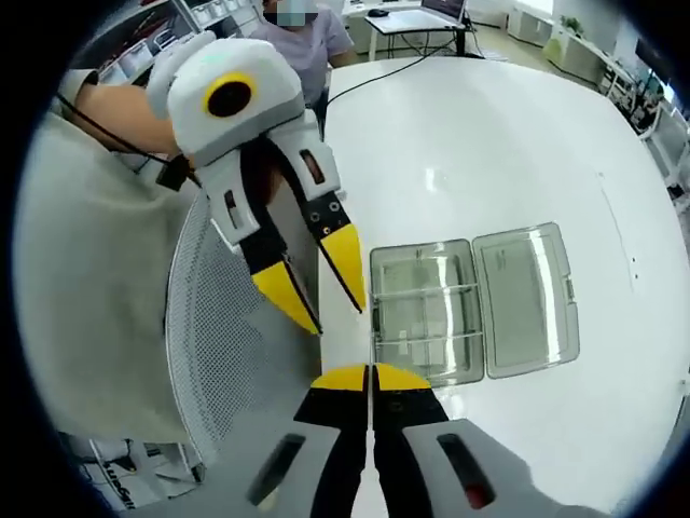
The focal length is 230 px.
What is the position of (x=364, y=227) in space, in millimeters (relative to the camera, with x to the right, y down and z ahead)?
(4, -50, 324)

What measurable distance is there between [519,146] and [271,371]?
558 millimetres

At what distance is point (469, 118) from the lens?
0.352 meters

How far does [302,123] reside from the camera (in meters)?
0.118

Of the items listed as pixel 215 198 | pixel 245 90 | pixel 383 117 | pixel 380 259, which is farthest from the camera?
pixel 383 117

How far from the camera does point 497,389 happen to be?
222 mm

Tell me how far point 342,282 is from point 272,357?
0.209 metres

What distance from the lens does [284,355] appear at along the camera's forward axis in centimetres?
27.6

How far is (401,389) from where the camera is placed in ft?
0.261

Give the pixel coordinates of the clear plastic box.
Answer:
(469, 302)

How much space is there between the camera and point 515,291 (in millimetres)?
215

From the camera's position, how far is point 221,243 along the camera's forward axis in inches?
9.26

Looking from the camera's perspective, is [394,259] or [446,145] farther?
[446,145]

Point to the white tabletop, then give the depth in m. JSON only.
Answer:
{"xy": [518, 140], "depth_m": 0.317}

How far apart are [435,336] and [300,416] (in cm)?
23.2

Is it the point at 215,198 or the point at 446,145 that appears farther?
the point at 446,145

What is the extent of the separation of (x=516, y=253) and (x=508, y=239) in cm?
2.0

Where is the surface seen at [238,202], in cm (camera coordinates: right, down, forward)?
(-7.1, -3.5, 11.4)

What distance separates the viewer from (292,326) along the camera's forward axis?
296mm
